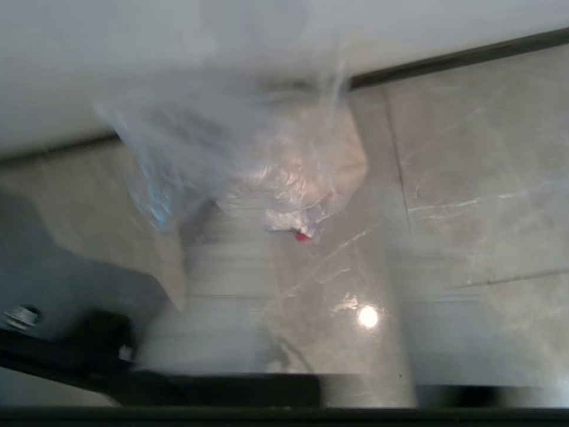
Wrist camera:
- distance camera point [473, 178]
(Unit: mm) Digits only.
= 637
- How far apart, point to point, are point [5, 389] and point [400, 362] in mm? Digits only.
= 566
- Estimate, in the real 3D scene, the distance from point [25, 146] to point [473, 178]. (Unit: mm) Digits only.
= 750
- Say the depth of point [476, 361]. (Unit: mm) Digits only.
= 643
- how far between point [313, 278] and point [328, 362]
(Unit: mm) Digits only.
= 150
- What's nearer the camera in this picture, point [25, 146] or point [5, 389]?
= point [5, 389]
